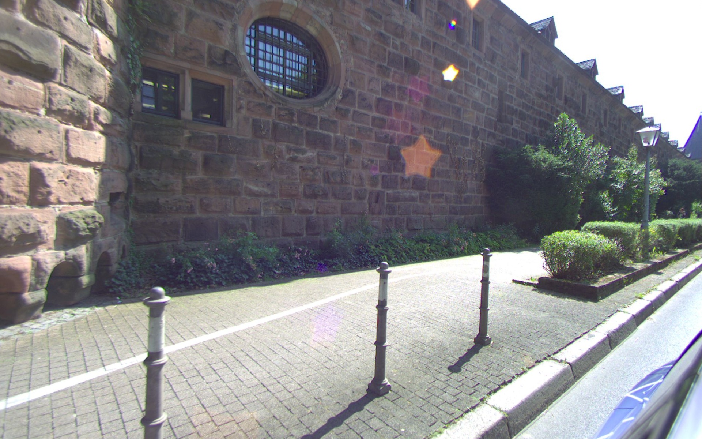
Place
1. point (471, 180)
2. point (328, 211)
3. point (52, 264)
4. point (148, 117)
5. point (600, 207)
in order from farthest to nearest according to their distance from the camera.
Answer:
1. point (600, 207)
2. point (471, 180)
3. point (328, 211)
4. point (148, 117)
5. point (52, 264)

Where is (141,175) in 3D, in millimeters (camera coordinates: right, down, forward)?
(-3482, -648, 6174)

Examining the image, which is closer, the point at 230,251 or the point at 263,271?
the point at 263,271

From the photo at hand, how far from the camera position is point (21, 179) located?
135 inches

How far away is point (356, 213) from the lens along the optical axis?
376 inches

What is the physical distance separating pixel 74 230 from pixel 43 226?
0.38 metres

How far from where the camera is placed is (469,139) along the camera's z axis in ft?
42.6

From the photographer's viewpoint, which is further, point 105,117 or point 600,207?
point 600,207

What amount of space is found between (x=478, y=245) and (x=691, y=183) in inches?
1472

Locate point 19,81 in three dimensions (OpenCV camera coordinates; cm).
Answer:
(-306, -121, 340)

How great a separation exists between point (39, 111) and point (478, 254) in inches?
368

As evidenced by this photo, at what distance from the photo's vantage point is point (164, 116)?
6.41 metres

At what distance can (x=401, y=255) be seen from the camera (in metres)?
8.55

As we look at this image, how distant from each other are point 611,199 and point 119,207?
22.4 metres

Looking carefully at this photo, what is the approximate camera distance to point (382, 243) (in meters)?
9.04

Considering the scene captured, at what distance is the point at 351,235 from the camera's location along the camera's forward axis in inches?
314

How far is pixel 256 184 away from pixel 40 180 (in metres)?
4.19

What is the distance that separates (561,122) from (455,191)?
23.2 ft

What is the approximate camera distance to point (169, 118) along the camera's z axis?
6479mm

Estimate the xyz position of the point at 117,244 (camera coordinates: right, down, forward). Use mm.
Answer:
(-3243, 398, 5151)

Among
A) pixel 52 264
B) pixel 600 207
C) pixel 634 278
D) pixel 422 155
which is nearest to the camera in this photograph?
pixel 52 264

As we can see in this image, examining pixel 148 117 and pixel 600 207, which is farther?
pixel 600 207

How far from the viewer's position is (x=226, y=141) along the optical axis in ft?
23.3
